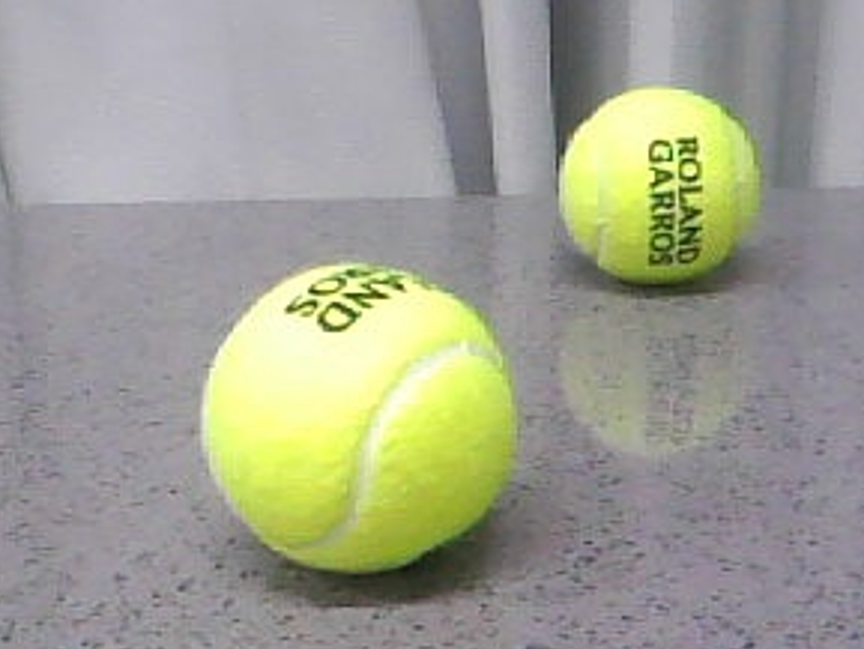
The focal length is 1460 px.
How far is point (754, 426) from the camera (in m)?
0.40
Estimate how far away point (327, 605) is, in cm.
31.9
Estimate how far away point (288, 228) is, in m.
0.61
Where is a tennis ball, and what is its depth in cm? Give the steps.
Location: (360, 402)
Opposite edges: (201, 417), (512, 417)
Apparent size = 512 − 201 = 311 px
Actual size ≈ 6.6 cm
Depth = focal length × actual size ÷ apparent size = 1460 × 6.6 ÷ 311 = 31.0 cm
